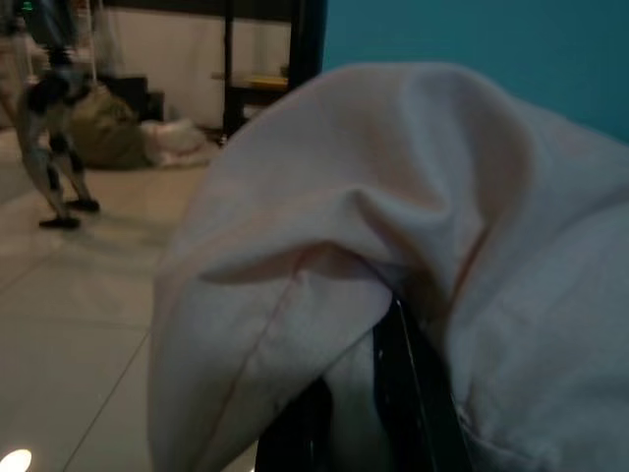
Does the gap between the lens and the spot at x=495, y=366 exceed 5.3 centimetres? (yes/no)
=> yes
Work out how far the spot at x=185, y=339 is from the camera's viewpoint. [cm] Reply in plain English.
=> Depth: 6.9 centimetres.
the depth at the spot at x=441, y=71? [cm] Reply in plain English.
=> The camera is 8.2 centimetres from the spot at x=441, y=71.
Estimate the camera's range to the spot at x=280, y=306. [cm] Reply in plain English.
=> It's about 7.1 centimetres away.
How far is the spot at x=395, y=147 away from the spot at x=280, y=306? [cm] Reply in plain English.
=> Approximately 3.9 centimetres.
